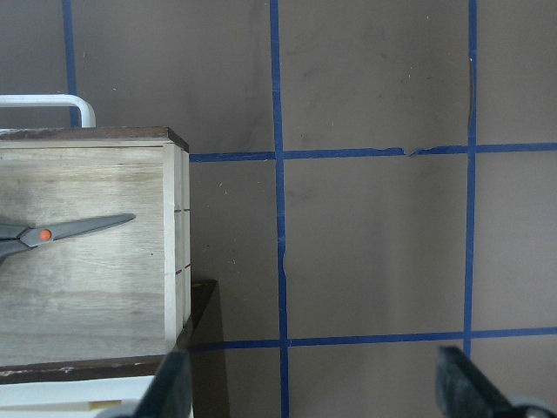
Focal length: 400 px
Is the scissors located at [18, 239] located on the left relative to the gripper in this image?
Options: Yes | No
Yes

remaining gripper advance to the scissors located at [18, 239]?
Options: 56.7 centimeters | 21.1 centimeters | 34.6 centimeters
21.1 centimeters

